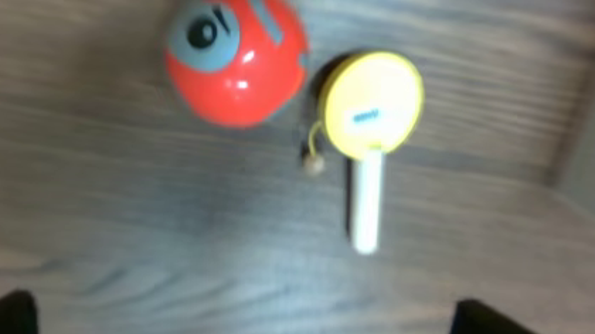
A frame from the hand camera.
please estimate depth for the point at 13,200 ~22.9 cm
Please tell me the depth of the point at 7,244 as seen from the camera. ~23.7 cm
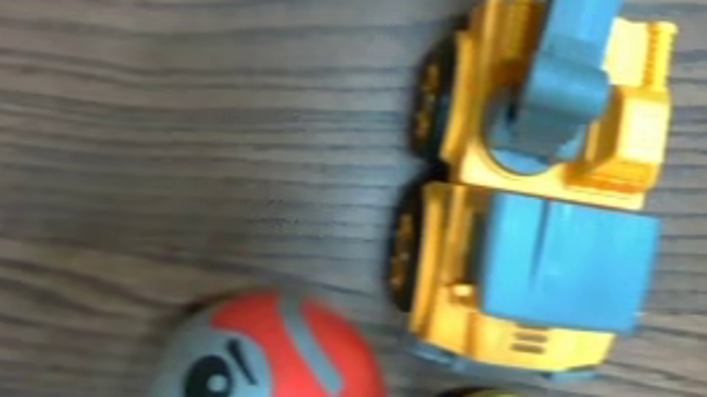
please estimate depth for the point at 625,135 ~16.4 cm
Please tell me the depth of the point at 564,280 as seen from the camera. ~16.3 cm
